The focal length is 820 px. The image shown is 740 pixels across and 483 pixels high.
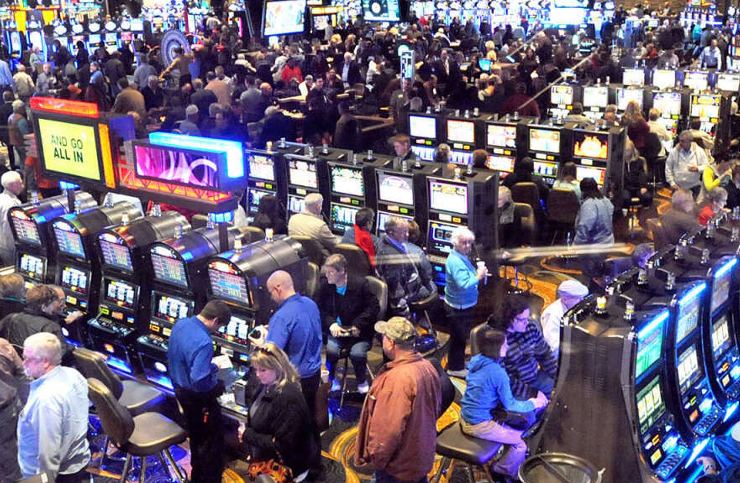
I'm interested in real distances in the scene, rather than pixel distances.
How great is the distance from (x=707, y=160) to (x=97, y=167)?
7853mm

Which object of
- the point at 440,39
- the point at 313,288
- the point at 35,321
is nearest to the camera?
the point at 35,321

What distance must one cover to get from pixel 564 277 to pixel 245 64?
1382 centimetres

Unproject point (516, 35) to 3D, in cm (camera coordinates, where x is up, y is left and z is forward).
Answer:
(787, -563, 3202)

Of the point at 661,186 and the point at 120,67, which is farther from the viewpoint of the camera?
the point at 120,67

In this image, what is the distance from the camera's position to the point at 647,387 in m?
4.84

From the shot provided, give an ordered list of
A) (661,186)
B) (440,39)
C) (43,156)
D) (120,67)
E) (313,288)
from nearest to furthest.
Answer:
(313,288) < (43,156) < (661,186) < (120,67) < (440,39)

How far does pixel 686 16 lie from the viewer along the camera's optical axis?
33391 millimetres

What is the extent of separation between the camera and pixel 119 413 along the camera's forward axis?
18.1ft

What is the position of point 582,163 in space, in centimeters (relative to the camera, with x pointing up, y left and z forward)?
(105, -287, 1116)

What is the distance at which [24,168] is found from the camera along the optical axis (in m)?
13.4

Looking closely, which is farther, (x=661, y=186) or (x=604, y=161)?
(x=661, y=186)

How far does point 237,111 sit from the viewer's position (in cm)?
1528

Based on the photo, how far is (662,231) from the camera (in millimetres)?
7913

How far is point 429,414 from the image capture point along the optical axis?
4.79 metres

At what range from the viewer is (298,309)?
599 centimetres

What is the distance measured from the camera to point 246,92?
1576cm

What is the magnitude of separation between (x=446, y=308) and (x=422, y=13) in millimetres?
31717

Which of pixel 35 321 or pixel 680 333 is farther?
pixel 35 321

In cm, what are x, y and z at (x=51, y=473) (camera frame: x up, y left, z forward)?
(-133, 181, 467)

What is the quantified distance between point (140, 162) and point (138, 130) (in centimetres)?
186

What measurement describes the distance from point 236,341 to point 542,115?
458 inches

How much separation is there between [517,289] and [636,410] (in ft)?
15.4
